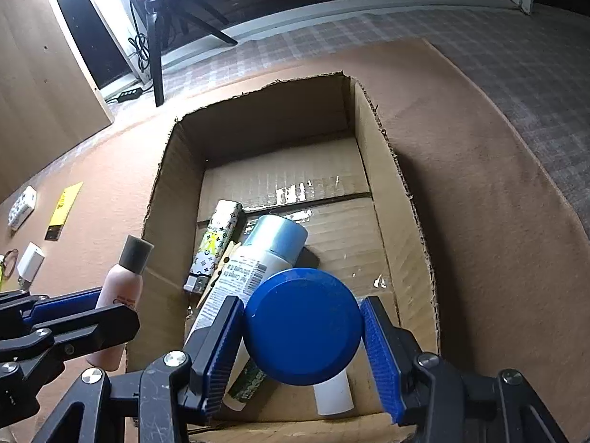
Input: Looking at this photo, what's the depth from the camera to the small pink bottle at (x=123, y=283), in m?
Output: Roughly 0.120 metres from the viewpoint.
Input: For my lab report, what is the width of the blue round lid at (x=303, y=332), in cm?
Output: It measures about 4.5 centimetres.
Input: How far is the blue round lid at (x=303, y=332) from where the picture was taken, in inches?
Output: Maybe 4.1 inches.
